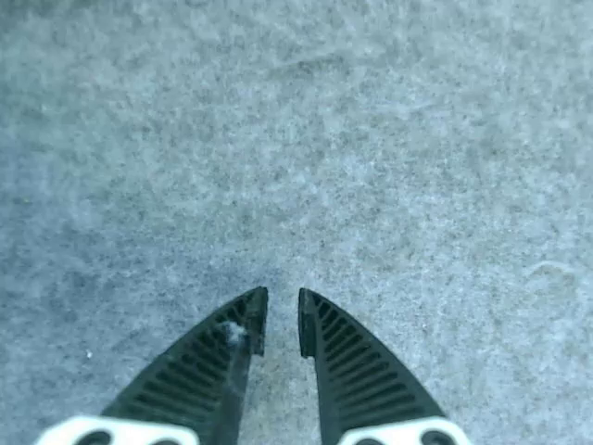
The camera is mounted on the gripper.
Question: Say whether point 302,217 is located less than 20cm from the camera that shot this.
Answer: Yep

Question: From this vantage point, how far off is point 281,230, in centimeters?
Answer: Approximately 15.6cm

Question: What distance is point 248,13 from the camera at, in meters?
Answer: Approximately 0.169m

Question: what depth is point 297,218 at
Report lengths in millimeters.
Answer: Approximately 158mm

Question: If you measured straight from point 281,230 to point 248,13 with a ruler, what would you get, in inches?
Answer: Approximately 3.5in

